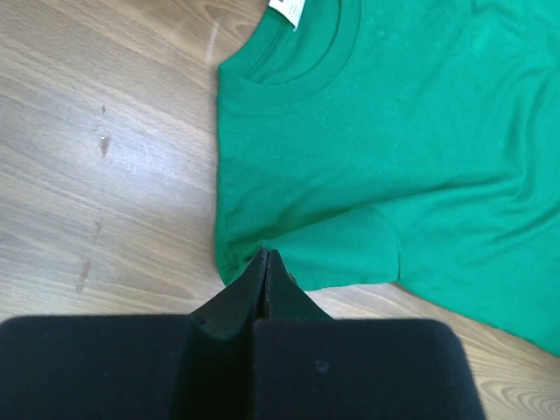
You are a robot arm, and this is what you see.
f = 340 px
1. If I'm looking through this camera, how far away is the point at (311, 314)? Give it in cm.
About 8 centimeters.
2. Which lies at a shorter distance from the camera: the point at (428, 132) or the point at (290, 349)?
The point at (290, 349) is the nearer one.
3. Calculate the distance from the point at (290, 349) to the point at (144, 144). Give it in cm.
Close to 25 centimeters.
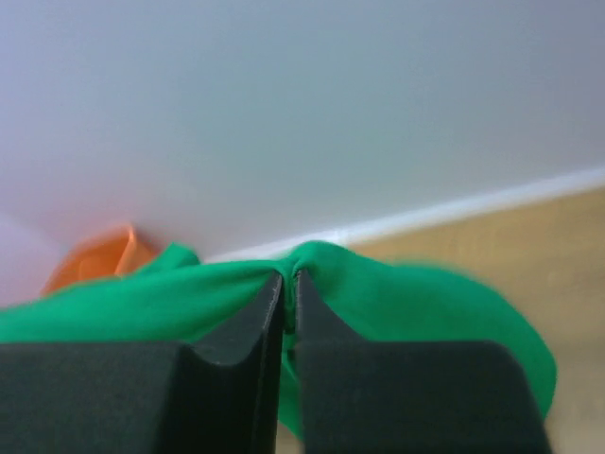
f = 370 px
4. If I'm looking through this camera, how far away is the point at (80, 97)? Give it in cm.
About 52 centimeters.
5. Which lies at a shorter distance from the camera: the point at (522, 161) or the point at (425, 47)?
The point at (425, 47) is the nearer one.
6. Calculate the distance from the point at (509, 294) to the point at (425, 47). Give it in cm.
Close to 33 centimeters.
